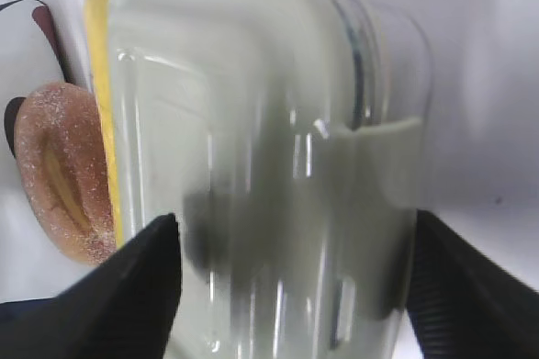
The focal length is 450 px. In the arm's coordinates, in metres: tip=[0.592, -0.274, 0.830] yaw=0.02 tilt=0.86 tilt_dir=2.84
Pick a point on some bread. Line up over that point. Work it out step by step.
Bread: at (59, 143)
Spot straight below the gripper: (291, 241)
Error right in the image ≈ -0.187 m
Error up in the image ≈ 0.004 m
Image right, in the arm's axes = (cos(yaw), sin(yaw)) = (cos(0.02), sin(0.02)) = (1.000, 0.020)
Image up, in the arm's axes = (-sin(yaw), cos(yaw)) = (-0.020, 1.000)
Move = error right × image right + error up × image up = -0.187 × (1.000, 0.020) + 0.004 × (-0.020, 1.000) = (-0.187, 0.000) m
Goal = tip + move = (0.592, -0.274) + (-0.187, 0.000) = (0.405, -0.274) m
Distance to move = √((-0.187)² + 0.000²) = 0.187 m
Already lined up (within 0.02 m)? 0.187 ≥ 0.02, so no
